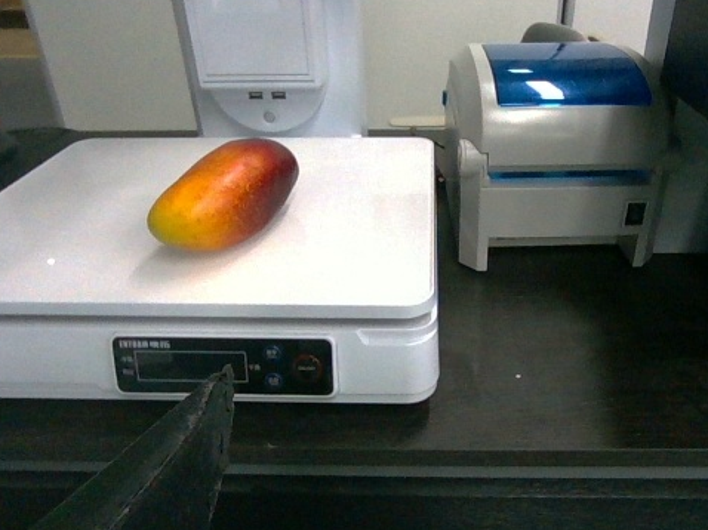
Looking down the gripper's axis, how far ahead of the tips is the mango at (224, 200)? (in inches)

10.2 in

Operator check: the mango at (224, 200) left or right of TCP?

left

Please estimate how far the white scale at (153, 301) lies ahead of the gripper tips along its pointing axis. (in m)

0.209 m

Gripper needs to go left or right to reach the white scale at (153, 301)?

left

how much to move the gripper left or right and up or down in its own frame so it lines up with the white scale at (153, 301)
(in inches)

6.4 in left, then 5.0 in down

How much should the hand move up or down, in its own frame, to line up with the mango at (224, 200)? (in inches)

3.4 in down

